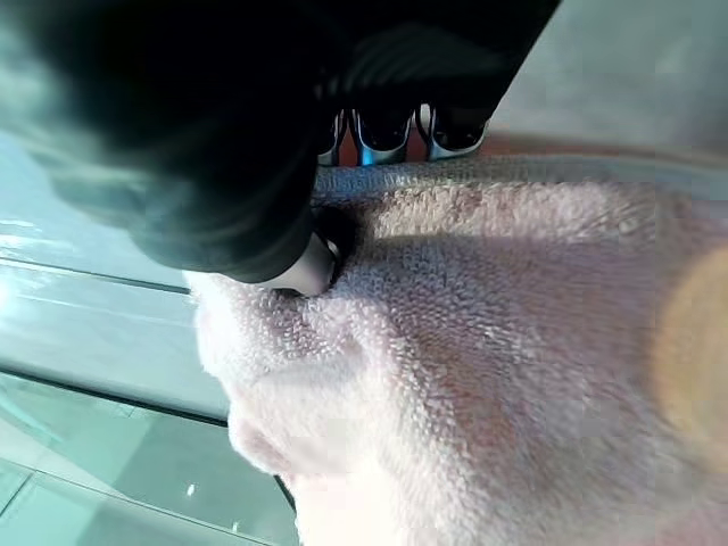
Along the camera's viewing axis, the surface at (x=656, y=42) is 13cm out.
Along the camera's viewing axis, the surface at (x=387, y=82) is 7cm out.
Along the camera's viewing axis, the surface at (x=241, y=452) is 14cm out.
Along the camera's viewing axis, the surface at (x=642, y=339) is 10cm out.
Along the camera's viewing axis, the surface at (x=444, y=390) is 9cm out.
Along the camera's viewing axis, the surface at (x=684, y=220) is 11cm out.
